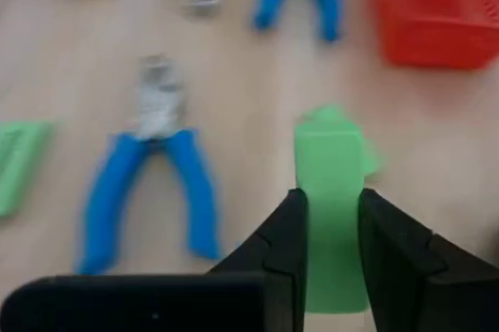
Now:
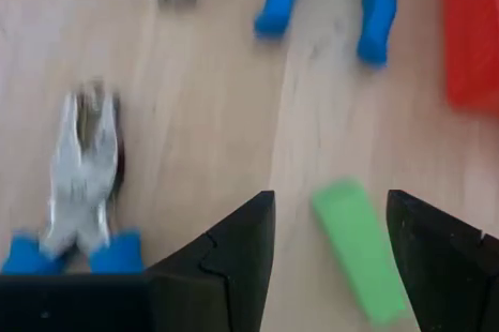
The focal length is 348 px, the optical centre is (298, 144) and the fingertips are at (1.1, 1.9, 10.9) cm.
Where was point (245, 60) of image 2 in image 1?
[248, 47]
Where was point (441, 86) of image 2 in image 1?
[381, 51]
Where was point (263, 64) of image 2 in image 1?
[262, 50]
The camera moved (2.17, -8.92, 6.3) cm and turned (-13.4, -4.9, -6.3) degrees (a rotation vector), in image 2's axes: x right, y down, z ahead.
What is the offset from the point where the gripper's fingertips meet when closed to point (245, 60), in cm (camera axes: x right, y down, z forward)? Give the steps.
In image 1: (248, 47)
Lens distortion: small
Corrected for the turn = (248, 47) rotated by (13.4, 4.9, 6.3) degrees = (291, -51)
Shift in y = -51 - 60 = -111 px
Pixels from centre = -51 - 144 = -195 px
Depth = (focal length * move down - pixels from centre * move ahead) / shift = (348 * (-8.92) - (-195) * 6.3) / (-111) = (-3104.16 - (-1228.5)) / (-111) = -1875.66 / (-111) = 16.9 cm
Right of the camera = (x - centre x) * depth / focal length = (245 - 298) * 16.9 / 348 = -2.6 cm
Down from the camera = (y - centre y) * depth / focal length = (60 - 144) * 16.9 / 348 = -4.1 cm
From the fingertips = (right, down, depth) - fingertips = (-2.6, -4.1, 16.9) - (1.1, 1.9, 10.9) = (-3.7, -6.0, 6.0) cm
Between the fingers? no
